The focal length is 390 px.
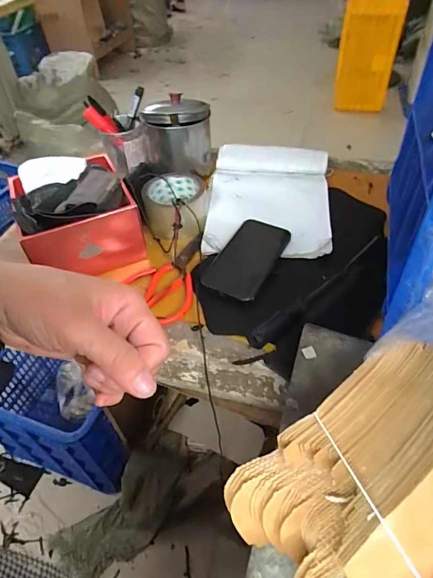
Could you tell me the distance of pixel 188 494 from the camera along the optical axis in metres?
0.855

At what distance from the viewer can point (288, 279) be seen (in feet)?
1.762

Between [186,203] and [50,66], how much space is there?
235.5 cm

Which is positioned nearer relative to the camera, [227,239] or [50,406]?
[227,239]

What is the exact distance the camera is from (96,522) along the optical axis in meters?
0.958

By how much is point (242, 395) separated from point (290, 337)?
0.299ft

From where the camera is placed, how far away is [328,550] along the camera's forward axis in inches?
9.73

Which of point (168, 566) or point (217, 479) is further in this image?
point (168, 566)

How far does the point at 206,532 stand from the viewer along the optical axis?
942mm

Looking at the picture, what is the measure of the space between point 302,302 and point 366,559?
300mm

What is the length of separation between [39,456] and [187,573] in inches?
18.45

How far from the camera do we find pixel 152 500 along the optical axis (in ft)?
2.915

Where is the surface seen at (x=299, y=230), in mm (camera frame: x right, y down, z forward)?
(124, -88, 582)

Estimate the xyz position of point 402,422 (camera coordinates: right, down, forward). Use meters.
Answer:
(0.132, 0.094, 0.276)

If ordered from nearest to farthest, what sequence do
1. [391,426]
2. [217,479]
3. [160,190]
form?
[391,426] → [160,190] → [217,479]

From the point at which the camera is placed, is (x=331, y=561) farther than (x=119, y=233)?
No

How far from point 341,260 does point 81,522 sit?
2.948ft

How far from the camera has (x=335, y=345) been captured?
0.396 metres

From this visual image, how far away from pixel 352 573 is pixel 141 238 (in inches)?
19.26

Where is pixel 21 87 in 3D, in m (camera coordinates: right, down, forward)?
(-1.112, -1.149, 2.227)

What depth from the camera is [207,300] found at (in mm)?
516

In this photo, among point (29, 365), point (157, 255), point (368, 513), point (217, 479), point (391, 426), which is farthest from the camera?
point (29, 365)

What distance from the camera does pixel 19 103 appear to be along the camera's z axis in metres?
2.225
